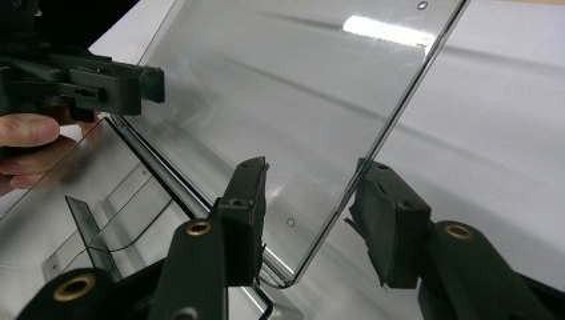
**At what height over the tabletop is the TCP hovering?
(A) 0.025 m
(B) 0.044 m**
B

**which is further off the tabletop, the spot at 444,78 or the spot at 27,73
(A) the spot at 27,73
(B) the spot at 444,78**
A

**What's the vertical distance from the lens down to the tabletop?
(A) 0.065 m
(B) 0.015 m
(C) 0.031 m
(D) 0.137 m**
D

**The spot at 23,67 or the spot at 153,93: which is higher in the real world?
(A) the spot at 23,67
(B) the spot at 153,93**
A

